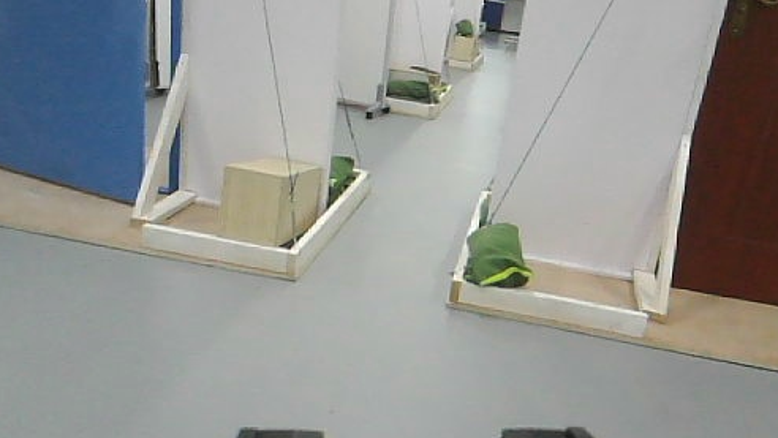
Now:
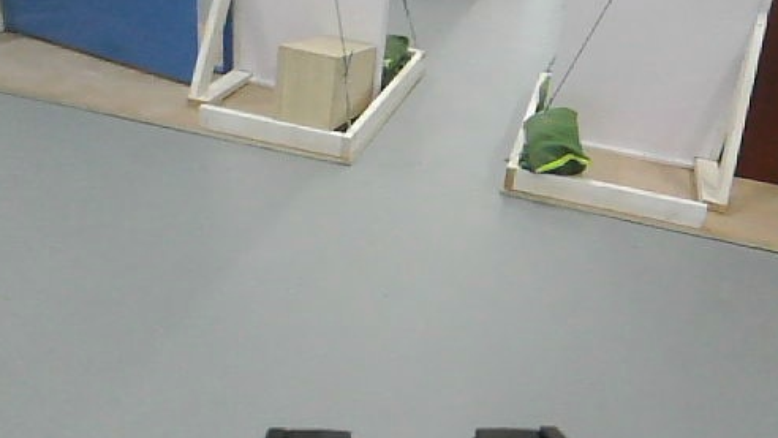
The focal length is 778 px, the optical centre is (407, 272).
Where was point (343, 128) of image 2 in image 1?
[289, 245]
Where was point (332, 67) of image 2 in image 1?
[278, 185]
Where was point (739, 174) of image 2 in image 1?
[675, 285]
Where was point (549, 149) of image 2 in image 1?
[493, 262]
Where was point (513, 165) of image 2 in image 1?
[457, 278]
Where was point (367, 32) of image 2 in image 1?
[313, 153]
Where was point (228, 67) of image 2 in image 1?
[173, 187]
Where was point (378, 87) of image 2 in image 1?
[324, 205]
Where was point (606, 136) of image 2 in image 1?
[547, 250]
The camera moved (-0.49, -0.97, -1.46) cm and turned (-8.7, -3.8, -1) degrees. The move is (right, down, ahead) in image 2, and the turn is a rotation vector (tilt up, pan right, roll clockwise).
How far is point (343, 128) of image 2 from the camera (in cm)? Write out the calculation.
Match in image 1: (289, 245)
Lens distortion: small
Without the rotation = (289, 245) rotated by (8.7, 3.8, 1) degrees = (341, 124)
Parallax in y = 124 - 128 = -4 px, too small to triangulate
Depth by eye ≈ 274.1 cm
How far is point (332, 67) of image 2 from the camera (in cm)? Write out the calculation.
Match in image 1: (278, 185)
Lens distortion: small
Without the rotation = (278, 185) rotated by (8.7, 3.8, 1) degrees = (330, 62)
Parallax in y = 62 - 67 = -5 px, too small to triangulate
Depth by eye ≈ 255.3 cm
